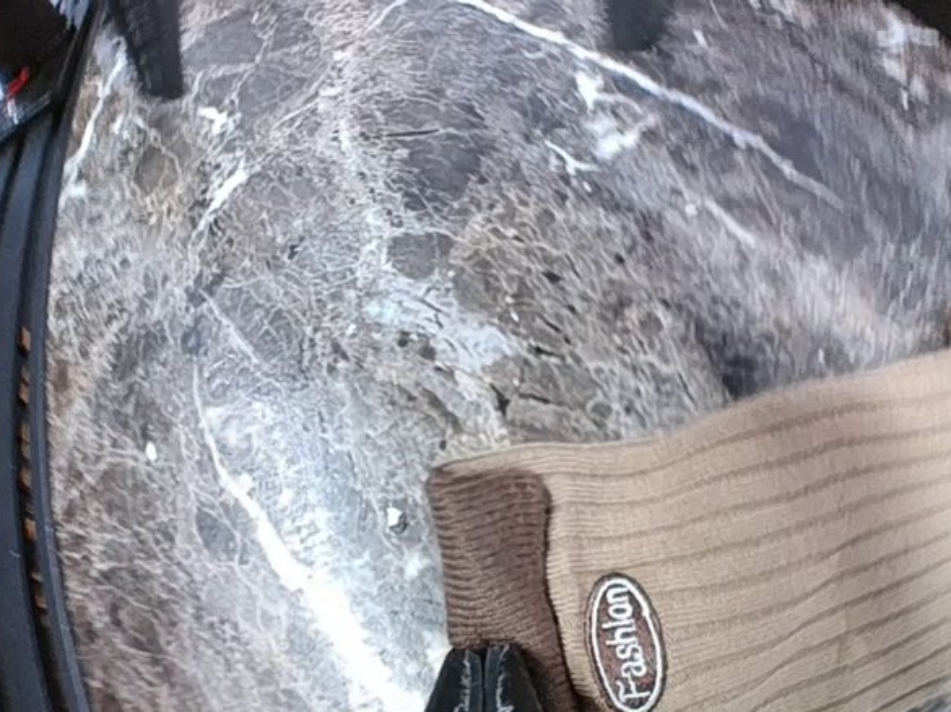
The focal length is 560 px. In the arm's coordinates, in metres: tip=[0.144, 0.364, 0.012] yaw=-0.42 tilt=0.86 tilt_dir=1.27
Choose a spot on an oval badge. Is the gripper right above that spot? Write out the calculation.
Oval badge: pixel (623, 633)
Where the gripper would land: (487, 670)
Gap right in the image ~ 0.026 m
Gap up in the image ~ 0.007 m
Image right, in the arm's axes = (cos(yaw), sin(yaw)) = (cos(-0.42), sin(-0.42)) = (0.913, -0.408)
Image up, in the arm's axes = (-sin(yaw), cos(yaw)) = (0.408, 0.913)
Move = gap right * image right + gap up * image up = 0.026 * (0.913, -0.408) + 0.007 * (0.408, 0.913) = (0.027, -0.004) m
Target = tip + move = (0.144, 0.364) + (0.027, -0.004) = (0.171, 0.360) m
Length of the move = sqrt(0.027**2 + (-0.004)**2) = 0.027 m
Lined up (within 0.02 m)? 0.027 >= 0.02, so no
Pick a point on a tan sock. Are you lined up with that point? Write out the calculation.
Tan sock: pixel (732, 592)
Where the gripper would land: (487, 670)
Gap right in the image ~ 0.048 m
Gap up in the image ~ 0.013 m
Image right, in the arm's axes = (cos(yaw), sin(yaw)) = (cos(-0.42), sin(-0.42)) = (0.913, -0.408)
Image up, in the arm's axes = (-sin(yaw), cos(yaw)) = (0.408, 0.913)
Move = gap right * image right + gap up * image up = 0.048 * (0.913, -0.408) + 0.013 * (0.408, 0.913) = (0.049, -0.008) m
Target = tip + move = (0.144, 0.364) + (0.049, -0.008) = (0.193, 0.356) m
Length of the move = sqrt(0.049**2 + (-0.008)**2) = 0.050 m
Lined up (within 0.02 m)? 0.050 >= 0.02, so no
